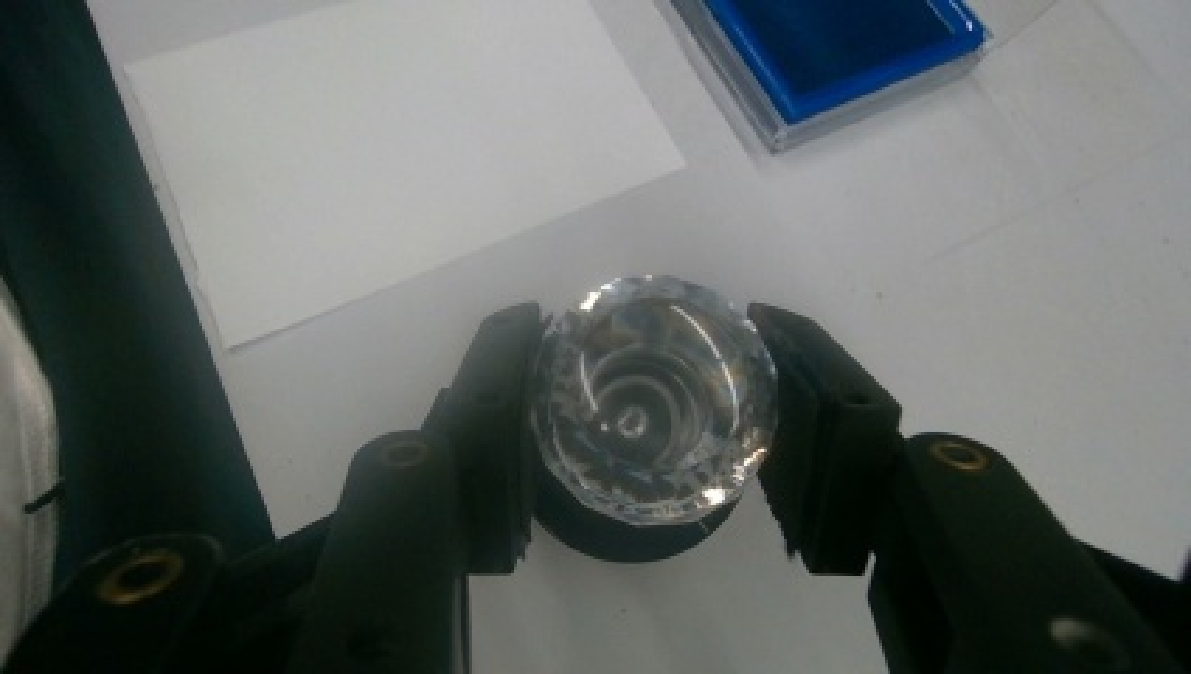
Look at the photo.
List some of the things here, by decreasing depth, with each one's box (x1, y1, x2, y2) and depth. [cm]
- blue ink pad: [674, 0, 986, 152], 19.8 cm
- white paper sheet: [126, 0, 683, 348], 18.9 cm

